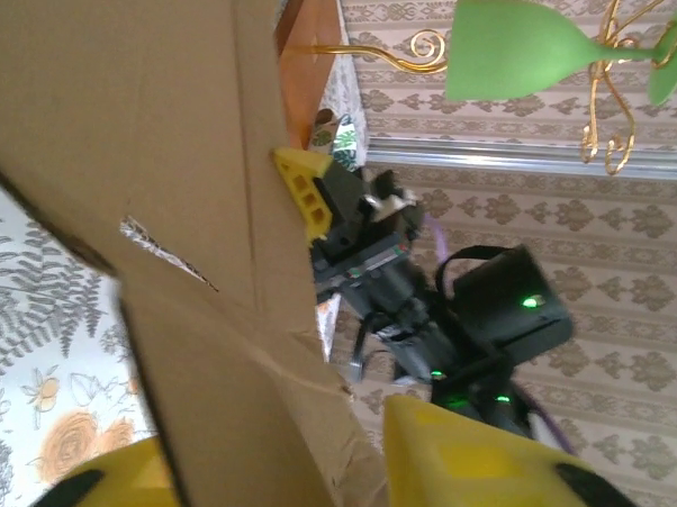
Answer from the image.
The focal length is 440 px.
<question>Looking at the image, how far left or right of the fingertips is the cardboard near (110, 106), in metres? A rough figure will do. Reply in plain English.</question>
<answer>The lateral offset of the cardboard near (110, 106) from the gripper fingertips is 0.10 metres left.</answer>
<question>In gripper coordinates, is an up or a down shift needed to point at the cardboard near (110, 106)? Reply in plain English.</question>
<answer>For pointing at the cardboard near (110, 106), the required vertical shift in the tool frame is up.</answer>
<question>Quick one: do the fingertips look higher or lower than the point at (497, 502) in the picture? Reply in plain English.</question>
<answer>The fingertips are higher in the picture.</answer>
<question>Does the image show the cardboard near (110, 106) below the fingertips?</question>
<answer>No.</answer>
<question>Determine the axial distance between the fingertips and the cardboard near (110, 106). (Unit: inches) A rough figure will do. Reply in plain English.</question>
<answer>Measured along the approach axis, the fingertips are short of the cardboard near (110, 106) by 6 inches.</answer>
